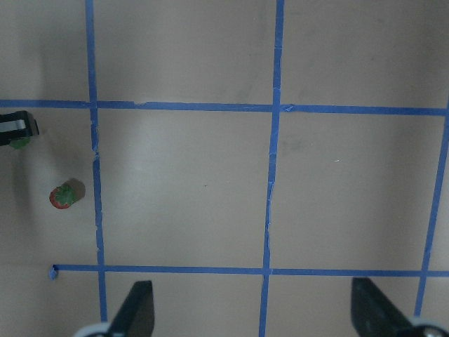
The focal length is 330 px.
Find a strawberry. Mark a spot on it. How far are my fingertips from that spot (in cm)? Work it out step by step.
Where the fingertips would meet: at (250, 287), depth ≈ 16.0 cm
Strawberry: at (63, 196), depth ≈ 43.1 cm
Forward = object depth - fingertip depth = 43.1 - 16.0 = 27.1 cm
Right of the fingertips ≈ -22.6 cm
Down from the fingertips ≈ -2.2 cm
Straight-line distance = √(forward² + right² + down²) = √(27.1² + (-22.6)² + (-2.2)²) = 35.4 cm
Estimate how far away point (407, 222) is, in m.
0.471
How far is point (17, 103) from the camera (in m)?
0.435
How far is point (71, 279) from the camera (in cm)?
48.3
